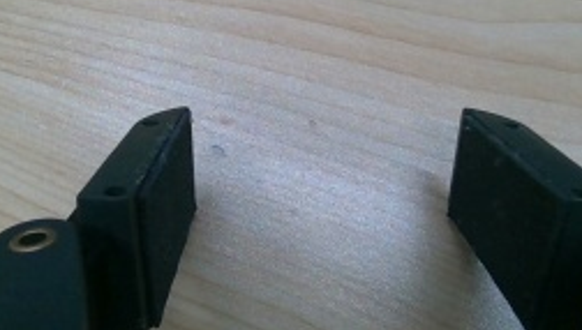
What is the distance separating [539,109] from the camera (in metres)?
0.12

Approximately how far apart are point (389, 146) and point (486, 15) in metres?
0.05

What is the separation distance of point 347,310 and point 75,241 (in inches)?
2.29

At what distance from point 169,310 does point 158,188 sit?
1.55 inches

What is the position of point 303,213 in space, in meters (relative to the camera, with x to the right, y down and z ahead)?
(0.003, 0.010, 0.110)

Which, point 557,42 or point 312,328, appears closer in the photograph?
point 312,328

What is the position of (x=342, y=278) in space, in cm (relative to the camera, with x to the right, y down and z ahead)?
(1.1, 2.3, 10.4)

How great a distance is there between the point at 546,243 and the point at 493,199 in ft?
0.05

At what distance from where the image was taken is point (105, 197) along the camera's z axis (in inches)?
2.56

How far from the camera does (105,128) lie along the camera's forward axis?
4.68 inches

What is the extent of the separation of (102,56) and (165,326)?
0.229 ft

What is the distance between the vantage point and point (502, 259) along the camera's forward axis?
0.08m

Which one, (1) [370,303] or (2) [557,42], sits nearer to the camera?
(1) [370,303]

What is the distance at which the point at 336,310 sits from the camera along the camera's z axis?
0.334ft

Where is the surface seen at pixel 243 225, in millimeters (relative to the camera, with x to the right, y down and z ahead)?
(-10, 13, 109)

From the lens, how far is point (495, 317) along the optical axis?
10.2 centimetres

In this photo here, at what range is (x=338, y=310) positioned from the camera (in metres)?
0.10

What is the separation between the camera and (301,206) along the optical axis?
0.11 m

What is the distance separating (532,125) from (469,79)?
18mm

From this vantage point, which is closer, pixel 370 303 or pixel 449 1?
pixel 370 303

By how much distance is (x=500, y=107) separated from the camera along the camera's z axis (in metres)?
0.12
